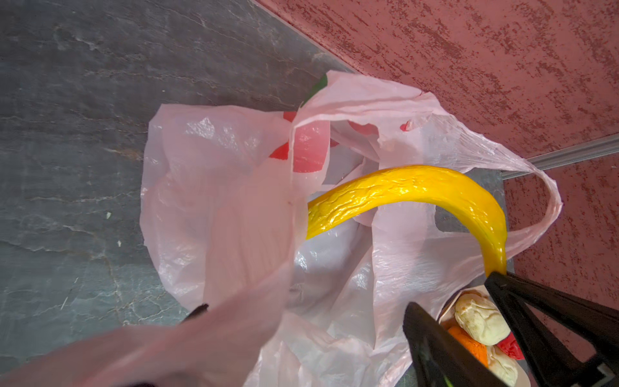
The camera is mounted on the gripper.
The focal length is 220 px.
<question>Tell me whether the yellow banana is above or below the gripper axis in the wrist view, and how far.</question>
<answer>18 mm up</answer>
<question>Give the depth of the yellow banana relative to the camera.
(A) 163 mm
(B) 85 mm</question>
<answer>(A)</answer>
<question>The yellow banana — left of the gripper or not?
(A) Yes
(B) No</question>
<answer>(B)</answer>
